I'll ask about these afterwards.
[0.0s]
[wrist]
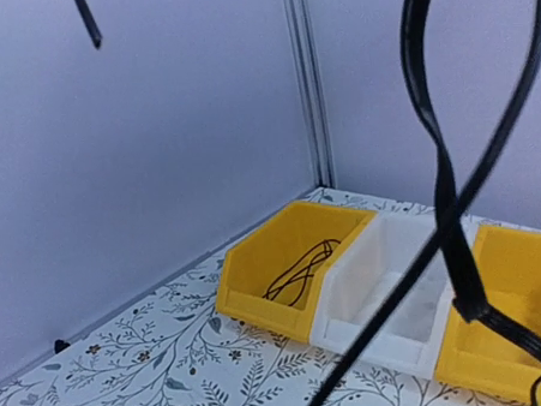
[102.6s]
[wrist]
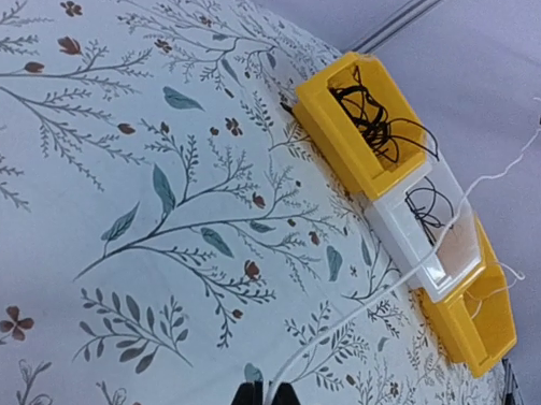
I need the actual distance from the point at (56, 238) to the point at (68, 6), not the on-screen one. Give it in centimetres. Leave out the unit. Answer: 16.2
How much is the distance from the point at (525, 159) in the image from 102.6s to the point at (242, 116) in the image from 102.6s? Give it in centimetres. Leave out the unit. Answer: 58.7
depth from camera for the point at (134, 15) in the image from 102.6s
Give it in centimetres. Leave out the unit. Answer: 23.8
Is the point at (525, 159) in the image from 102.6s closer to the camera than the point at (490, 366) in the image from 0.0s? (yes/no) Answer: no
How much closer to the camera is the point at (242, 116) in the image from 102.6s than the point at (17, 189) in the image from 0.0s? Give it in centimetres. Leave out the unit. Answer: 14.2
